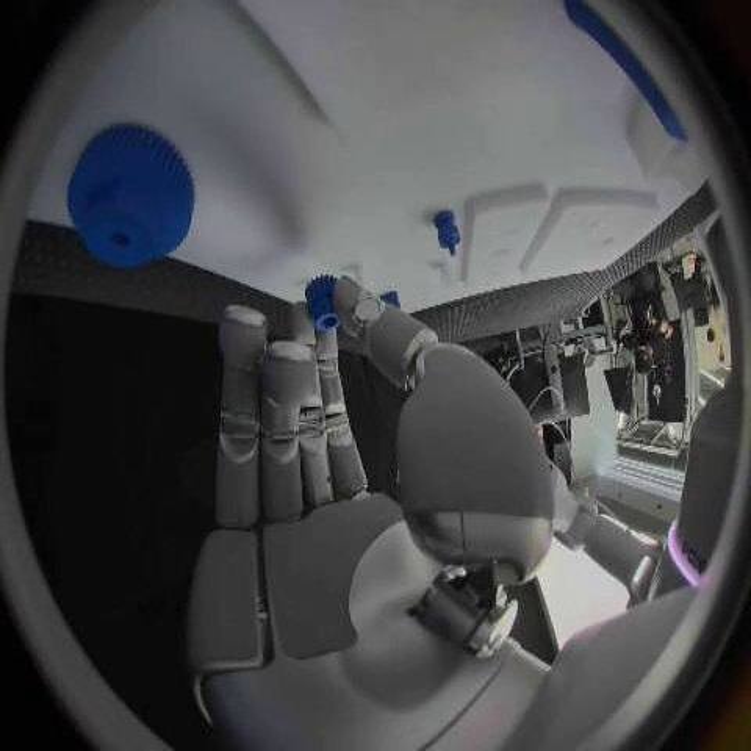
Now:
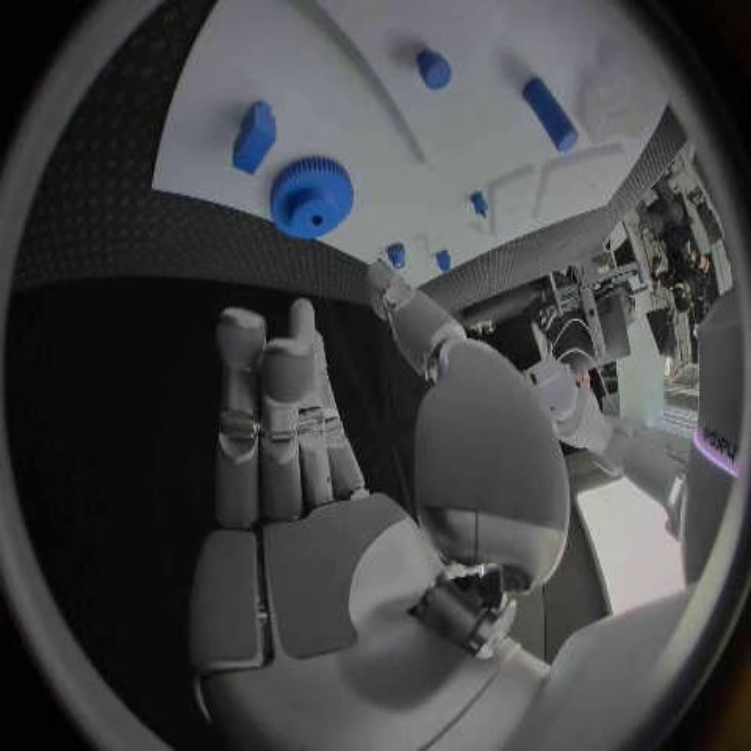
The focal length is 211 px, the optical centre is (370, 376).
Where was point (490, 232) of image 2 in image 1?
[459, 277]
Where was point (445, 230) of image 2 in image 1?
[393, 265]
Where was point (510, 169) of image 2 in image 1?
[508, 184]
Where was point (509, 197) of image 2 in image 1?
[496, 232]
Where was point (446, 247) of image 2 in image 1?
[395, 289]
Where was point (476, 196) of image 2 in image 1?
[444, 219]
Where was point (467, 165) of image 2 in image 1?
[431, 149]
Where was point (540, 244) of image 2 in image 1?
[516, 301]
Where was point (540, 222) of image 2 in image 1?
[525, 277]
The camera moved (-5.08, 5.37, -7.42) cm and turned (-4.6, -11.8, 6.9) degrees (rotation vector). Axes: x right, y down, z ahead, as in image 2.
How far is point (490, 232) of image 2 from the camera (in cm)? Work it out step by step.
Match in image 1: (459, 277)
Lens distortion: too large to triangulate
Depth by eye ≈ 24.2 cm
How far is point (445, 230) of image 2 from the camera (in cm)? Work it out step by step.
Match in image 1: (393, 265)
Lens distortion: too large to triangulate
Depth by eye ≈ 22.3 cm
